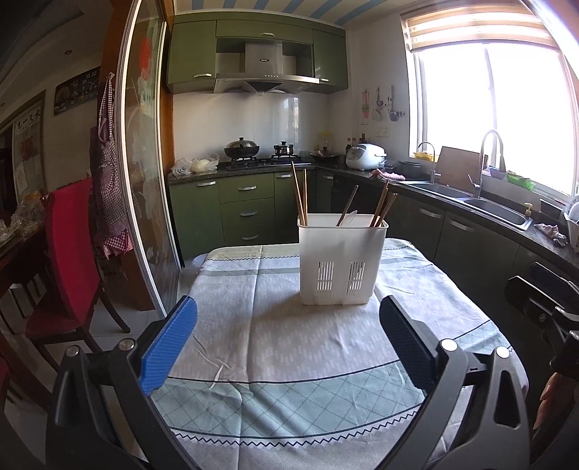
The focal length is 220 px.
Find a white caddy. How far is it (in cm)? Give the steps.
Location: (342, 261)
Endpoints: (299, 259), (380, 259)
Apparent span = 380 - 299 = 81 px
Actual span ~ 13.7 cm
Depth = focal length * actual span / apparent span = 220 * 13.7 / 81 = 37.2 cm
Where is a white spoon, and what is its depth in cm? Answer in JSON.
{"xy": [348, 218], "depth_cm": 38.7}
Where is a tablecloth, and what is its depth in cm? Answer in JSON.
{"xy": [289, 347], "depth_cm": 31.3}
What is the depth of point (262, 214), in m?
1.94
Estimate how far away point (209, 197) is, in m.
1.71
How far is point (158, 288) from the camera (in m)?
1.01
